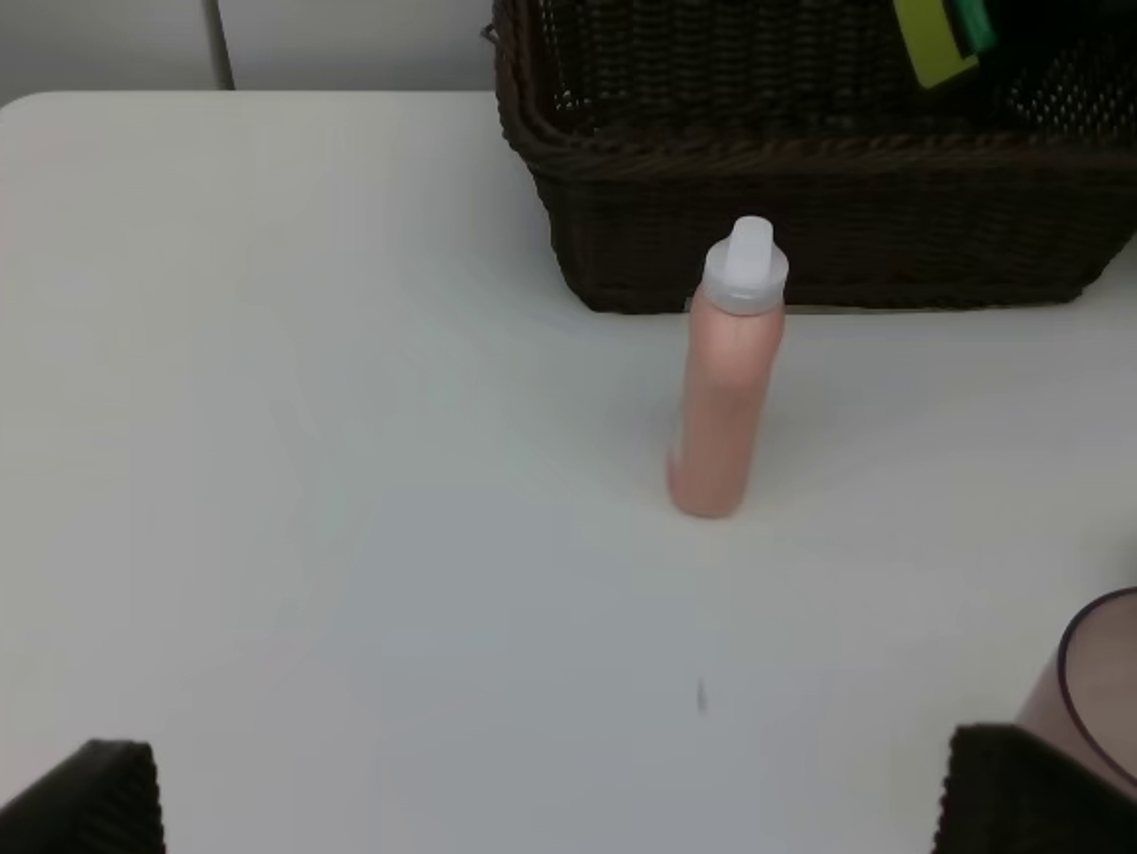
Query: For this photo, is the dark brown basket @ <661, 119> or the mauve cup @ <1073, 727> closer to the camera?
Result: The mauve cup
Query: how wide the pink bottle @ <736, 305> is? Give it in mm.
Result: 28 mm
Query: What's the distance from my viewpoint to the pink bottle @ <736, 305>? Give it in mm.
Result: 392 mm
